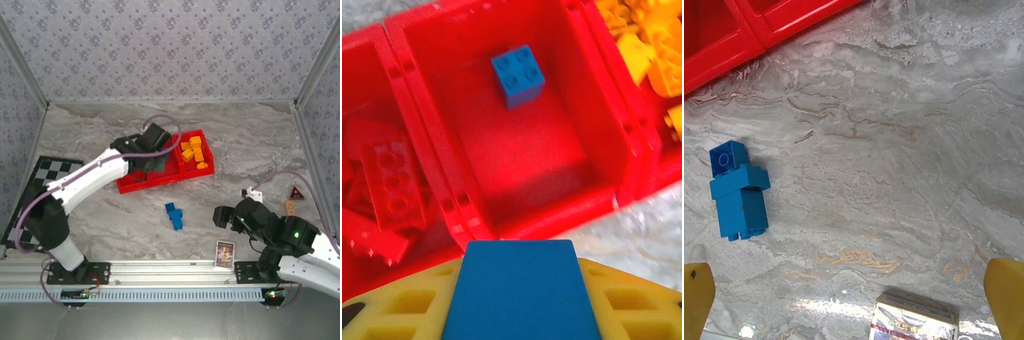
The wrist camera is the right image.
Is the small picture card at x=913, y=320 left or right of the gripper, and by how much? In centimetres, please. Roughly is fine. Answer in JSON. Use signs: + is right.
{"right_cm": 5}
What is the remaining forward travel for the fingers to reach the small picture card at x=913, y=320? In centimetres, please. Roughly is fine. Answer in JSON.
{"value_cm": 6}
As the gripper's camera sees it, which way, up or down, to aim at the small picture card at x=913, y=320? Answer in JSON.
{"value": "down"}
